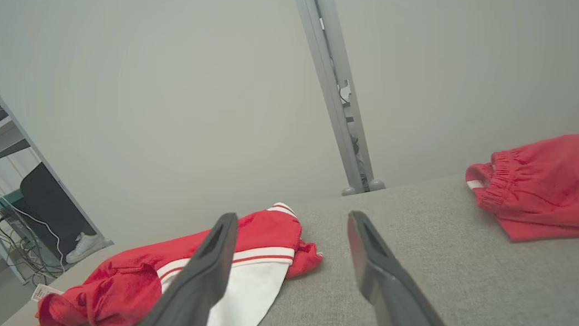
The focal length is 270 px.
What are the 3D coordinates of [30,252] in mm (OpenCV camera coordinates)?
(-1493, 504, 1465)

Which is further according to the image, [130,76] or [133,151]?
[133,151]

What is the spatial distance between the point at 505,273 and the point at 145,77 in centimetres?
82.5

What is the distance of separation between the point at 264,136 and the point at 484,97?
0.502 meters

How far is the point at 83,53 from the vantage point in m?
0.747

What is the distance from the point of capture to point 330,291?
0.243 metres

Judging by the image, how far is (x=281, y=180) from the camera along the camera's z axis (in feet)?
2.507

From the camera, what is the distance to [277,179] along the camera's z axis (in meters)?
0.766

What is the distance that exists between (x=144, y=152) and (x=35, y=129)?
406 mm

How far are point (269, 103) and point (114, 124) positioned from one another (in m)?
0.484

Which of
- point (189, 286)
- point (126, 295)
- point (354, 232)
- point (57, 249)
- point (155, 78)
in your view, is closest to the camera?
point (189, 286)

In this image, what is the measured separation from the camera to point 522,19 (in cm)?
52.3

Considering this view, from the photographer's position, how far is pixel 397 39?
1.924 feet

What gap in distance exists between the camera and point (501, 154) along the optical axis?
0.984 feet

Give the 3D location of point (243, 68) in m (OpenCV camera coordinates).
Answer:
(-0.109, -0.220, 0.675)

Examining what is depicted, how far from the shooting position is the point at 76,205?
3.258ft

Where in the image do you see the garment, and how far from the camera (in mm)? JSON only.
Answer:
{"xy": [267, 235], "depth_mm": 306}

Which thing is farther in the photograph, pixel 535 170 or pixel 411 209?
pixel 411 209
